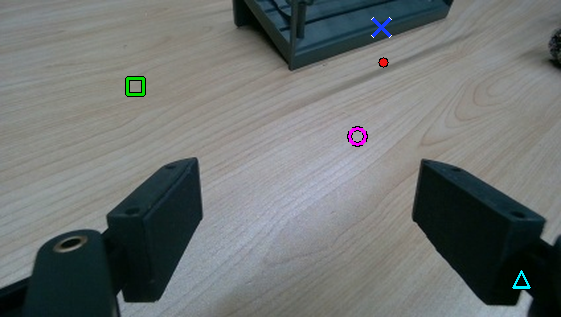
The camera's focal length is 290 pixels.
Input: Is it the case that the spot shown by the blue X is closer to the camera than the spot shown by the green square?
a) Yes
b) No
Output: b) No
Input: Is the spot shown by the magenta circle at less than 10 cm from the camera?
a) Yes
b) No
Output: b) No
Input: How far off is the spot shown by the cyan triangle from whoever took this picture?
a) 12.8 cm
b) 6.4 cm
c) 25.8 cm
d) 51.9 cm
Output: b) 6.4 cm
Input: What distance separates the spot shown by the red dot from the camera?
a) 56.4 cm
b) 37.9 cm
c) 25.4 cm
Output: c) 25.4 cm
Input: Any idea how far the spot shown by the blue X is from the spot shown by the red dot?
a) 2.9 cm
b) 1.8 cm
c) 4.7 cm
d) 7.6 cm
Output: c) 4.7 cm
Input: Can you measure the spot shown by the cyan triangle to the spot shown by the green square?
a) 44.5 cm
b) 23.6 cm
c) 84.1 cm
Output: b) 23.6 cm
